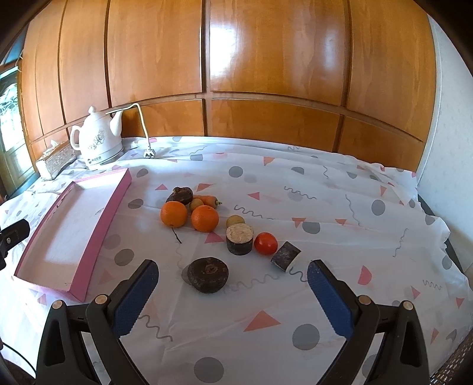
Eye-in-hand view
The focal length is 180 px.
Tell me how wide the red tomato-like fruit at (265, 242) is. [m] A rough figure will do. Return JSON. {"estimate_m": 0.03}
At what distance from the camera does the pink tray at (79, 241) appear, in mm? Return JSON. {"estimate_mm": 219}
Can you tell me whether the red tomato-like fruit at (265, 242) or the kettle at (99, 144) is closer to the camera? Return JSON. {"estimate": "red tomato-like fruit"}
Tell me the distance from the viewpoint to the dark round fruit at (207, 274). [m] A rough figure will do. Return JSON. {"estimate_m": 0.18}
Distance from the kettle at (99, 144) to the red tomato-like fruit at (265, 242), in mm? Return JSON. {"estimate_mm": 525}
